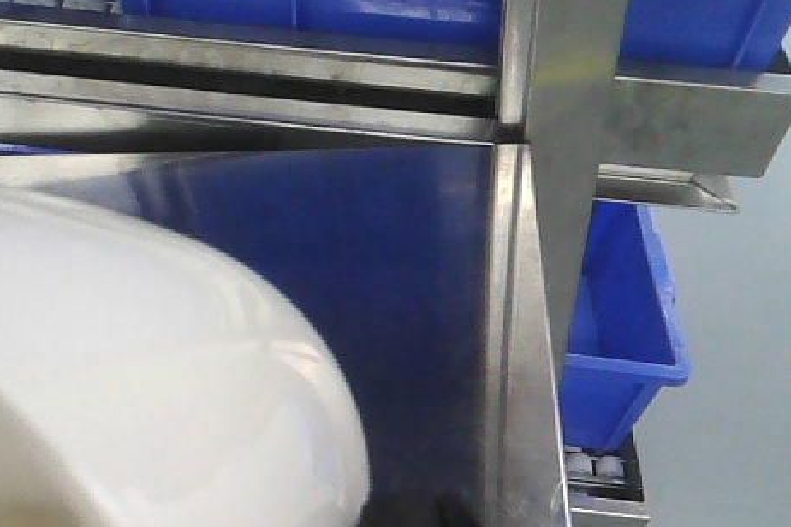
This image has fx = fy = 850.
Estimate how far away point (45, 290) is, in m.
0.092
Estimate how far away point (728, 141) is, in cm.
55.4
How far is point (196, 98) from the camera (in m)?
0.532
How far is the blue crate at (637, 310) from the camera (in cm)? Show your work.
Physical size ≈ 29.9 cm
Endpoints: (612, 448), (653, 226)
Apparent size = √((653 - 612)² + (448 - 226)²) = 226 px
Depth = focal length · physical size / apparent size = 850 · 29.9 / 226 = 112.5 cm
